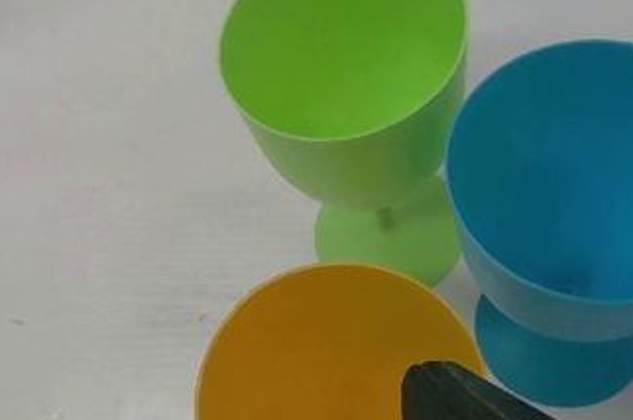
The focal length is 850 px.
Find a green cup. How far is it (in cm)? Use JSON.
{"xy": [345, 38], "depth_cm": 32.5}
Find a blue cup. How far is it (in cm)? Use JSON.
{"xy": [604, 156], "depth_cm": 29.5}
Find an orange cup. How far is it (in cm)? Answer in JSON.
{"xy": [321, 338], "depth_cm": 28.8}
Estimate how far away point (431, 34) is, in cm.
30.5
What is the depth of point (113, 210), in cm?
48.3
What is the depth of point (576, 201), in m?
0.317
